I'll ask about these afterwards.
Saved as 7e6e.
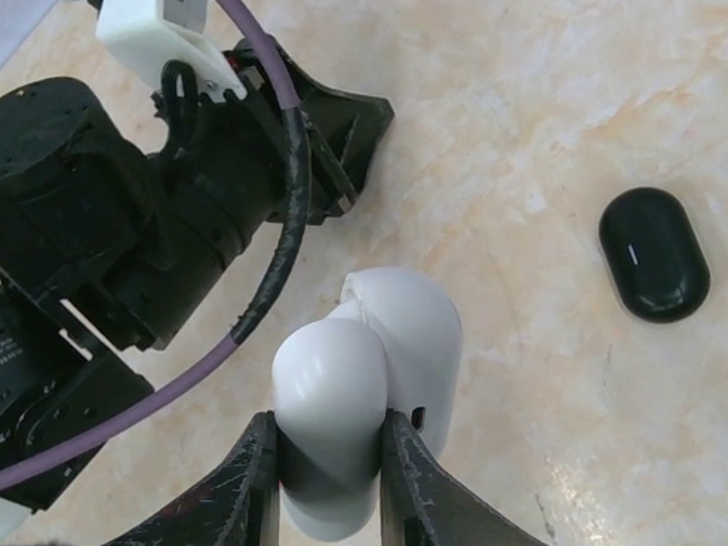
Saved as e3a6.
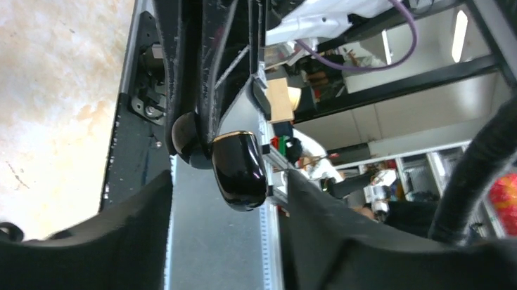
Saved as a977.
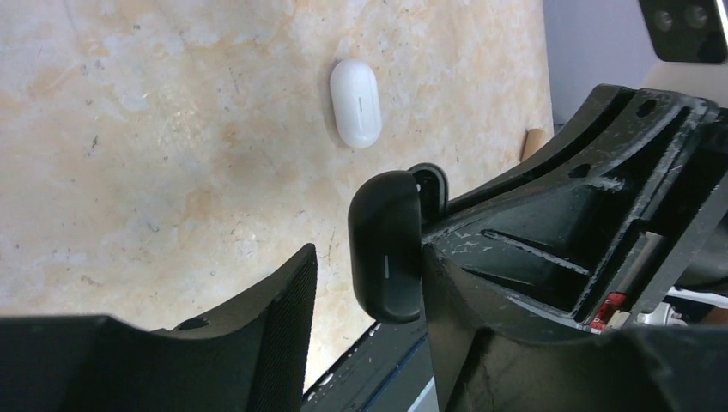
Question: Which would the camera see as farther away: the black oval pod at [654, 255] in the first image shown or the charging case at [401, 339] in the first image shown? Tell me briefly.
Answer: The black oval pod sits farther back.

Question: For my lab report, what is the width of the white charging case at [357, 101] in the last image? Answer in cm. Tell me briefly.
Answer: 3.6 cm, roughly.

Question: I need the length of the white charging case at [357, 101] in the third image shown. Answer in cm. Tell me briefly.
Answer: close to 6.6 cm

